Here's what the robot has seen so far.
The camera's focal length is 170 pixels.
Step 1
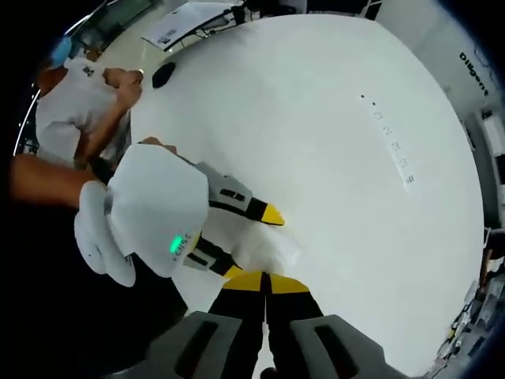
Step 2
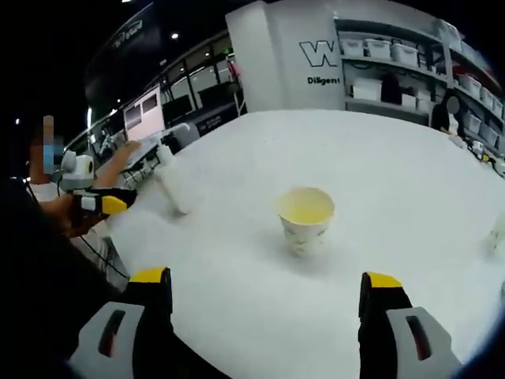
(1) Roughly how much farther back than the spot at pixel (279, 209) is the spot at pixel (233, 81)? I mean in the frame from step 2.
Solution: 215 centimetres
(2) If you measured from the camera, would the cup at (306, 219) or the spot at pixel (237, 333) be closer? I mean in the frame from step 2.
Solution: the spot at pixel (237, 333)
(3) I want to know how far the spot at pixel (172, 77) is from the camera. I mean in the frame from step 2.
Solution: 332 centimetres
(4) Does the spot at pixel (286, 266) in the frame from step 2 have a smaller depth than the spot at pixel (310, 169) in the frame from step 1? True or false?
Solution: true
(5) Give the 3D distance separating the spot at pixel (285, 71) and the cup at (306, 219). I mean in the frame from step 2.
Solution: 291 centimetres
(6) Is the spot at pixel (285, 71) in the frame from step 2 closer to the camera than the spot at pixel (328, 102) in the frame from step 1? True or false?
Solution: false
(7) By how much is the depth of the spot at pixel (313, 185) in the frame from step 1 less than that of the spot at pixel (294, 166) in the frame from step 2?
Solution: 13 centimetres
